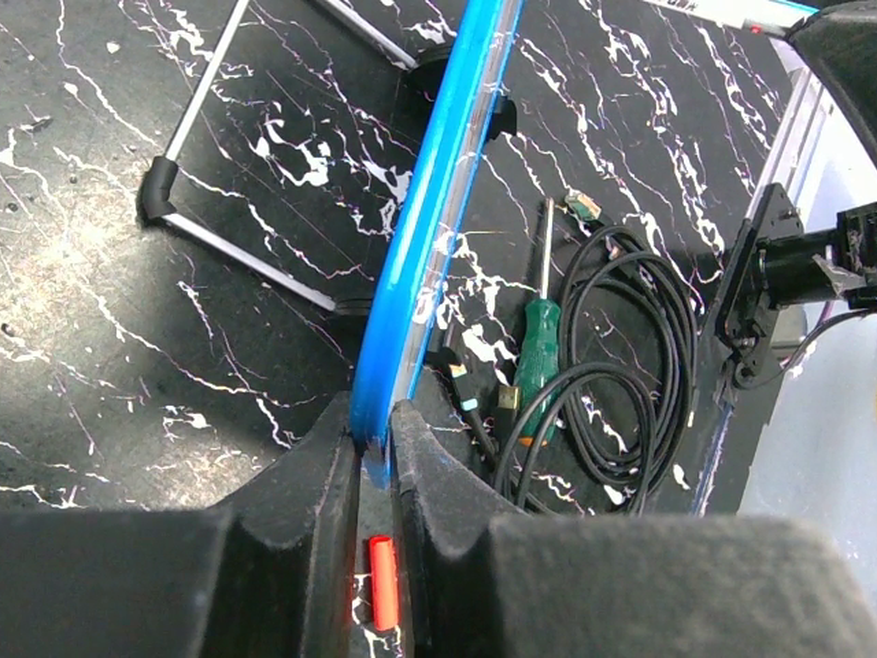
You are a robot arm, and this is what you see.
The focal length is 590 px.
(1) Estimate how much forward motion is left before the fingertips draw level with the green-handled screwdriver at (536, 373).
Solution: roughly 12.3 cm
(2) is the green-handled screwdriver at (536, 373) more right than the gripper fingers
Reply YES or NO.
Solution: YES
